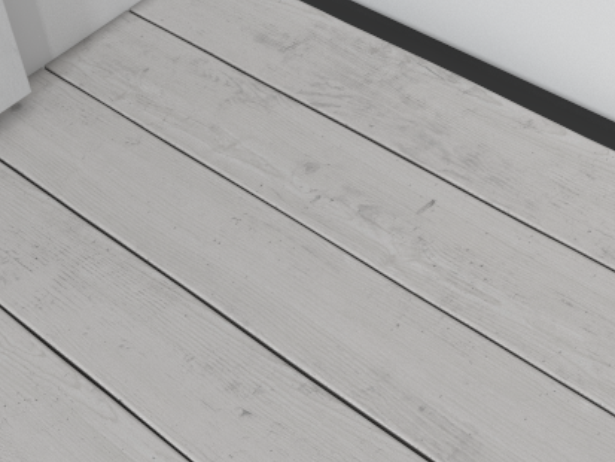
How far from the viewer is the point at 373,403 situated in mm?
1500

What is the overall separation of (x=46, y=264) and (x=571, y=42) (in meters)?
0.75

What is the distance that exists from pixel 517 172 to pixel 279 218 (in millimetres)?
310

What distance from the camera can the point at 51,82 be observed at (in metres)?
1.99

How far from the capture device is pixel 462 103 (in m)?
1.85

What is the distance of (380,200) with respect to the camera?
5.68 ft

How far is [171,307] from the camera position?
5.36 ft

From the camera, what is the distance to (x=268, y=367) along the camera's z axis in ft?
5.09

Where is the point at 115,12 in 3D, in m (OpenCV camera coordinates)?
(-0.30, -0.34, 2.08)

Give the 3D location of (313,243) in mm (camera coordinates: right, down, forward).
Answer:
(7, 17, 1689)

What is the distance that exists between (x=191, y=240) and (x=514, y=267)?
41cm

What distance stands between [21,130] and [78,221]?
0.74 ft

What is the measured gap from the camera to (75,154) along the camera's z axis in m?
1.86

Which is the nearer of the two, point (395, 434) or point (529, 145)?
point (395, 434)

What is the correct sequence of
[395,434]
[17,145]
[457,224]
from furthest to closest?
[17,145]
[457,224]
[395,434]

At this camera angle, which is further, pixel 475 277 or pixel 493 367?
pixel 475 277

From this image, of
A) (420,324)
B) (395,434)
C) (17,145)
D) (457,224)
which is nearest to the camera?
(395,434)

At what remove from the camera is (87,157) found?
73.0 inches

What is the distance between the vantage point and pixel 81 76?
1.99 metres

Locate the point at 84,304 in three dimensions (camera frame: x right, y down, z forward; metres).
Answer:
(-0.28, 0.09, 1.65)

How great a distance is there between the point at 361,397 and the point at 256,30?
28.4 inches

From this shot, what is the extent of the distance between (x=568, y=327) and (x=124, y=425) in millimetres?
523
